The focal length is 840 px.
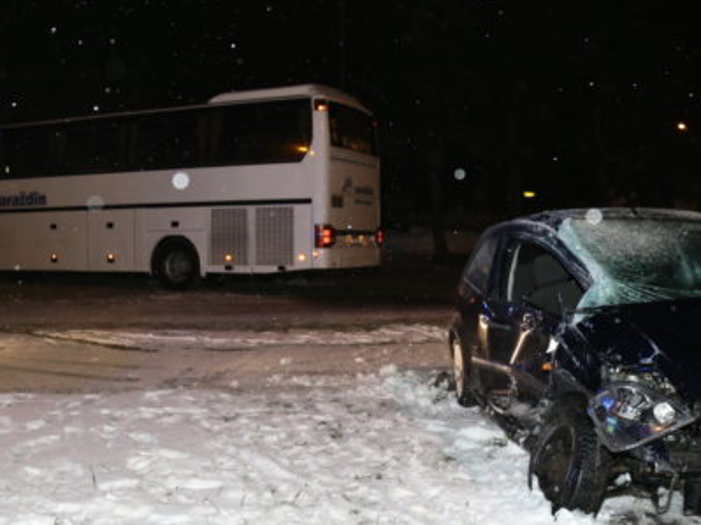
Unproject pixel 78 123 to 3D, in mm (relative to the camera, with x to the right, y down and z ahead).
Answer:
(-6149, -3135, 18981)

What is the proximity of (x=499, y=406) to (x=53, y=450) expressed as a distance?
10.4 feet

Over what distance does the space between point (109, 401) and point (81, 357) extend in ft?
9.29

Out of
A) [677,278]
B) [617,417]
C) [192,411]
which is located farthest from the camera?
[192,411]

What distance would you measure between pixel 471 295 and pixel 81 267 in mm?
14267

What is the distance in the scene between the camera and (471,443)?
20.5 feet

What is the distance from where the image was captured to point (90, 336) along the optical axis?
11.8 m

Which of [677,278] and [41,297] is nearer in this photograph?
[677,278]

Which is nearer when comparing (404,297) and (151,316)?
(151,316)

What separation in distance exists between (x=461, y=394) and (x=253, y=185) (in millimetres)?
10273

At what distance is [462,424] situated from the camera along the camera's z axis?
6820 millimetres

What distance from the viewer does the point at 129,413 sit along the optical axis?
7139mm

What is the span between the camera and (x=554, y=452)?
4790mm

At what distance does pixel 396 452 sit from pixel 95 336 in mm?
6981

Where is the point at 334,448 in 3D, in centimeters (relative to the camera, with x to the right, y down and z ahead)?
(-11, 134, 611)

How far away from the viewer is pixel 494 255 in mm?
6641

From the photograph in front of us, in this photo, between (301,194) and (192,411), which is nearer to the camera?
(192,411)

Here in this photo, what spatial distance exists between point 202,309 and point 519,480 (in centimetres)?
1021

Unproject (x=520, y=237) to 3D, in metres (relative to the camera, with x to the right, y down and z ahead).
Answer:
(1.26, -0.18, 6.25)

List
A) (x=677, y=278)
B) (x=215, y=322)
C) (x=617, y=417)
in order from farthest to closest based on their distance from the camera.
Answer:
1. (x=215, y=322)
2. (x=677, y=278)
3. (x=617, y=417)

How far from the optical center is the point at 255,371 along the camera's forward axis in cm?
926

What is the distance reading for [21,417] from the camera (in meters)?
7.02

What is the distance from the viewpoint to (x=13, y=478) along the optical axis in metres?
5.40
